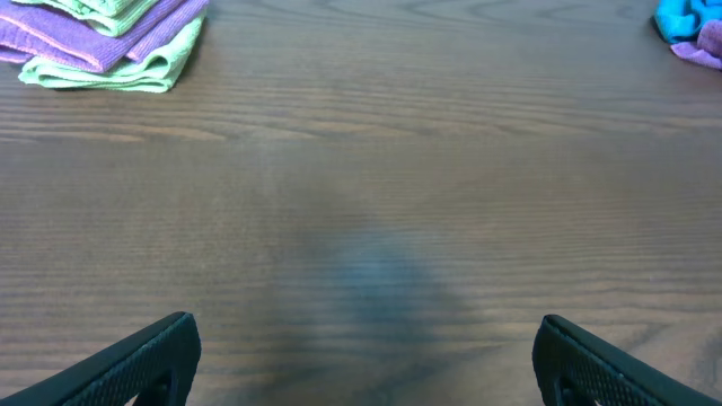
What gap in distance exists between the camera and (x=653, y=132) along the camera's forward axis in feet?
1.19

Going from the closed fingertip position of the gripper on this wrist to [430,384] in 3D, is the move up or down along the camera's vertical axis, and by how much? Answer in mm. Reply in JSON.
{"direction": "down", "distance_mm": 64}

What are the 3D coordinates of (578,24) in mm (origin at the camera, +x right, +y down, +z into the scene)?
(295, -247, 499)

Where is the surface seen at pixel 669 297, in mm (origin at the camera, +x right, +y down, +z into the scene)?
(207, 63, 246)

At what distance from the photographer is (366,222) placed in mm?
258

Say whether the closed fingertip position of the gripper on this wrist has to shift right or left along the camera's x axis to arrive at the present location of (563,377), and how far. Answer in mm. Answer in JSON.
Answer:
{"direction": "right", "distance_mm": 46}

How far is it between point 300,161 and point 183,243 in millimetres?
103

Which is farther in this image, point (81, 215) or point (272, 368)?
point (81, 215)

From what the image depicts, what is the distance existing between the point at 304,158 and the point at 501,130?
0.18 metres

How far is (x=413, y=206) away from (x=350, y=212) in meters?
0.05

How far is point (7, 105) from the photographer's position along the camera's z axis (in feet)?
0.95

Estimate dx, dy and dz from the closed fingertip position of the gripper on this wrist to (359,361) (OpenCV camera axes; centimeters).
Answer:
(-0.2, 5.3, 10.5)

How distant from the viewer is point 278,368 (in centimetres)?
19.4

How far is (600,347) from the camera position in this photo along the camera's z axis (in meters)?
0.07

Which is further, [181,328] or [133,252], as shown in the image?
[133,252]

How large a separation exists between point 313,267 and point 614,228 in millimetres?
230

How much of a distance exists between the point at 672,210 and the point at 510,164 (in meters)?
0.14

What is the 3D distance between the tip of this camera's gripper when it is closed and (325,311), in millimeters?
126

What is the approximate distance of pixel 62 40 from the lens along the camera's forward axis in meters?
0.28

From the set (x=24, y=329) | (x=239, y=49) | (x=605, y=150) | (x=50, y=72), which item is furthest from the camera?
(x=239, y=49)

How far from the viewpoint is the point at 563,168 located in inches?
12.40

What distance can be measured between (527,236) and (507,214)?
2.1 cm

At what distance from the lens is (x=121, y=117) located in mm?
296

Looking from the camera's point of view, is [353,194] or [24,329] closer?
[24,329]

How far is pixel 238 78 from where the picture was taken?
34.4 centimetres

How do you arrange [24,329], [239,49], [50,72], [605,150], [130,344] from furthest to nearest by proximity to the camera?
[239,49], [605,150], [50,72], [24,329], [130,344]

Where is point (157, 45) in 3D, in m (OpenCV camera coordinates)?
(-0.178, -0.137, 0.314)
